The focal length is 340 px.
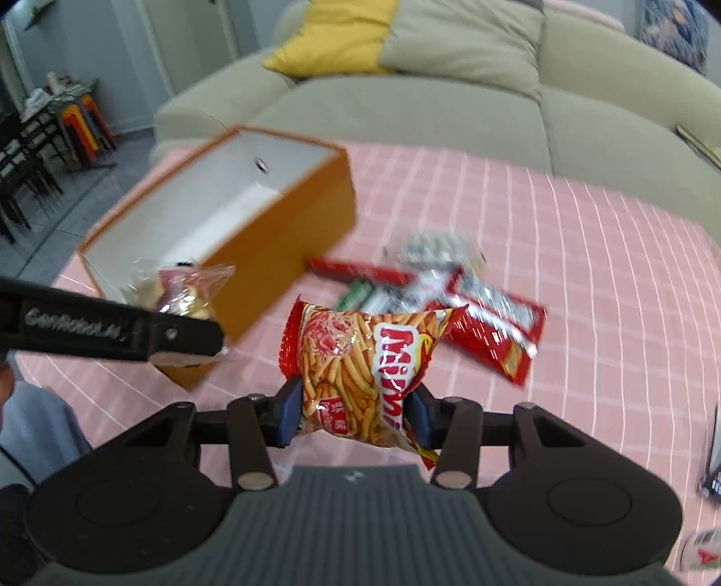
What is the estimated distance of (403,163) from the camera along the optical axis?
20.01 inches

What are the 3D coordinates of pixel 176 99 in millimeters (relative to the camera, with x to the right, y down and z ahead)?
(-520, -589, 739)

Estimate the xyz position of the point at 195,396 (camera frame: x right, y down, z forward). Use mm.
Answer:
(-167, 95, 310)

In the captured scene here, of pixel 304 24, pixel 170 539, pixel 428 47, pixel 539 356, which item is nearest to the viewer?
pixel 170 539

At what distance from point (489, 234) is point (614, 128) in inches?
24.90

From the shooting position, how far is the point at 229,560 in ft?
0.12

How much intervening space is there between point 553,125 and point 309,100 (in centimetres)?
58.6

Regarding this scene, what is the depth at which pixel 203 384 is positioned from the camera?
1.041 feet

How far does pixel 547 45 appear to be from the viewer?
68.4 cm

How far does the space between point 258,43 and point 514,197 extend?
151.9 centimetres

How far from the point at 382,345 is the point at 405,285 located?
232 mm

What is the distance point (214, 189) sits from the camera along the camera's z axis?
1.485 ft

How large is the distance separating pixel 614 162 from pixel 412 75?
0.55 m

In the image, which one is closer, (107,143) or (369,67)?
(369,67)

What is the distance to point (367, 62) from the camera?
0.75 meters

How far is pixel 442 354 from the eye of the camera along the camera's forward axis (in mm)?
314

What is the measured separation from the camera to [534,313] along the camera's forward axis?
30.2 cm

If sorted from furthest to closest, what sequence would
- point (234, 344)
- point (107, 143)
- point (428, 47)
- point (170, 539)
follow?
point (107, 143)
point (428, 47)
point (234, 344)
point (170, 539)

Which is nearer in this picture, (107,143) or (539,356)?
(539,356)

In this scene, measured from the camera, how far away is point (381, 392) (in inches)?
4.58

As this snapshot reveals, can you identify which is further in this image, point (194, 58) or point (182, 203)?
point (194, 58)

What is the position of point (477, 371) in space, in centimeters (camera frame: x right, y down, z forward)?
(11.3, 6.3, 29.9)

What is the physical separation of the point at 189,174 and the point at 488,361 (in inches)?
17.22
